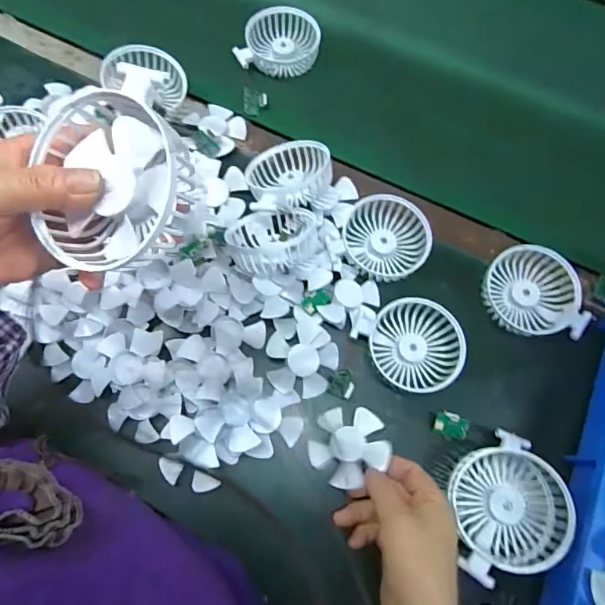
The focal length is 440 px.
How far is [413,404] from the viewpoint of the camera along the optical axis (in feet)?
1.391

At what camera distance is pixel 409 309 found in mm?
449

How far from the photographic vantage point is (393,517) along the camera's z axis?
346mm

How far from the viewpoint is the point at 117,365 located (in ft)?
1.340

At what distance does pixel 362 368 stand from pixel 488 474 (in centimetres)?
14.3

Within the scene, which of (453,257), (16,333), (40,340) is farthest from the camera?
(453,257)

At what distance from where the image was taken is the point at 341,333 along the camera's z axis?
44.4cm

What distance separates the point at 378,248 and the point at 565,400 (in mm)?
232

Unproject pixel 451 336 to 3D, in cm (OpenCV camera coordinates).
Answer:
(14.8, 3.4, 43.9)

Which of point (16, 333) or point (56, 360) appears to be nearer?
point (16, 333)

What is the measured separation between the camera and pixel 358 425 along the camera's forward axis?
40.5 cm

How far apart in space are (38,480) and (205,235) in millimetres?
253

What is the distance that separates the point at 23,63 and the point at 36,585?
57.7 centimetres

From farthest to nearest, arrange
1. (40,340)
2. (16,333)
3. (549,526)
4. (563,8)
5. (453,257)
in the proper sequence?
(563,8) → (453,257) → (40,340) → (549,526) → (16,333)

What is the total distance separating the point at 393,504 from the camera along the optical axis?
354mm

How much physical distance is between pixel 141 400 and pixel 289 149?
0.302 metres

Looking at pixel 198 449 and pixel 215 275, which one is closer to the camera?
pixel 198 449

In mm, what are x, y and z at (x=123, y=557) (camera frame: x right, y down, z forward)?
(-105, 150, 259)

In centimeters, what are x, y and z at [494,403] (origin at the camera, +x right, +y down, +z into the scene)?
(18.4, 9.7, 42.4)

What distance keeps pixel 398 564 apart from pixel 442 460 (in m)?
0.112

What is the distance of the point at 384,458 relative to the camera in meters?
0.385

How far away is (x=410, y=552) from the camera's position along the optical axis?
32.7cm

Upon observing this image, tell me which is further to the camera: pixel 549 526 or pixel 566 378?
pixel 566 378
